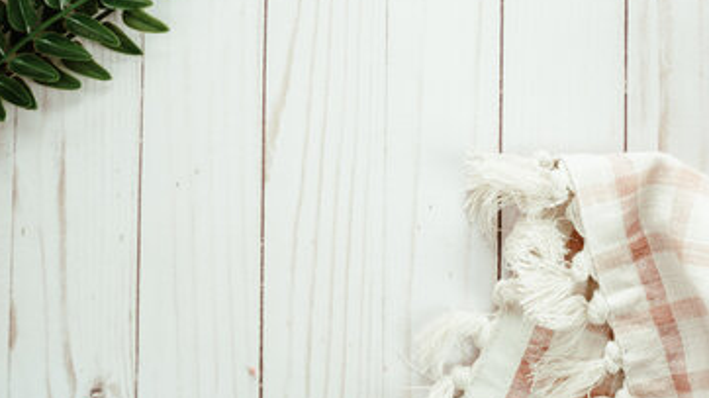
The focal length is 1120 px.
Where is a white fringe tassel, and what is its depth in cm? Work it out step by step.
Location: (512, 187)
Edge pixels: (467, 193), (567, 179)
Size in pixels = √((567 - 467)² + (193 - 179)²) = 101 px
Actual size ≈ 7.0 cm
Distance from the camera = focal length × actual size / size in pixels = 1120 × 7.0 / 101 = 77.6 cm
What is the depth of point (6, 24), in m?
0.773
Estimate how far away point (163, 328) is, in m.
0.798
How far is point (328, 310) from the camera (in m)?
0.797
